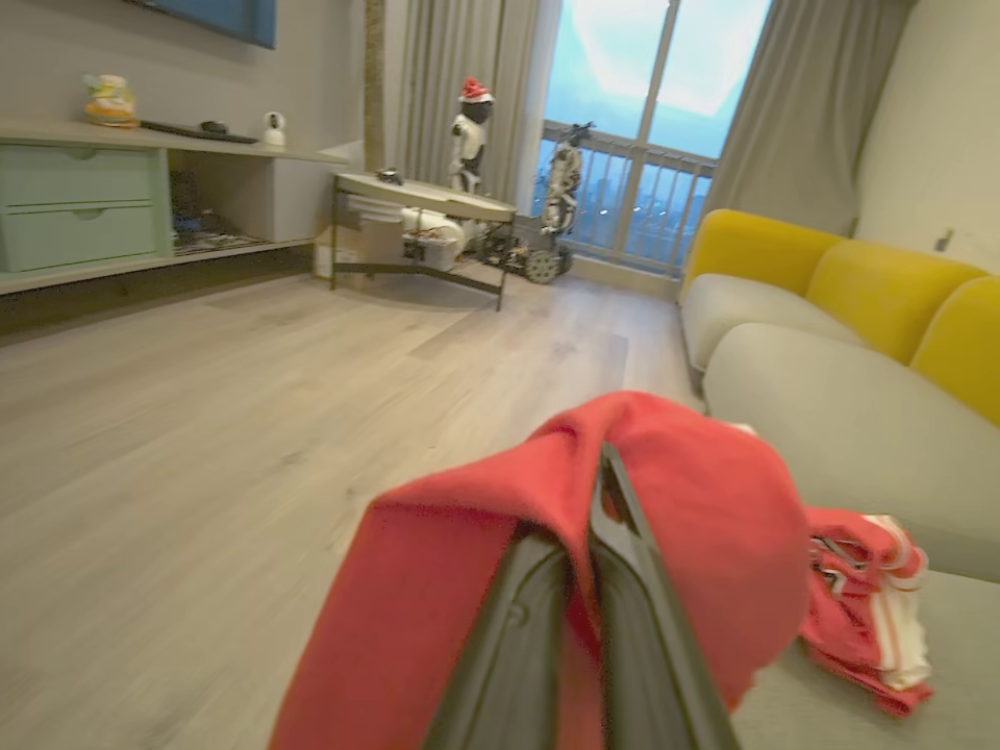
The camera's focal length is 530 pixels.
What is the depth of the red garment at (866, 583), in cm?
34.3
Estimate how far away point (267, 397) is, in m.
1.280
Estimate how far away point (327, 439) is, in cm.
117.3
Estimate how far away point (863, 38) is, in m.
3.031
